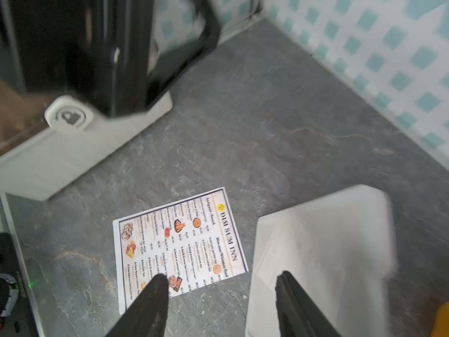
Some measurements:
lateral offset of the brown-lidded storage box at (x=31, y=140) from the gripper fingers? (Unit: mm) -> About 263 mm left.
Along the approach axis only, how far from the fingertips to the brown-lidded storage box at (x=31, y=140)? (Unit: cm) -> About 20.2 cm, forward only.
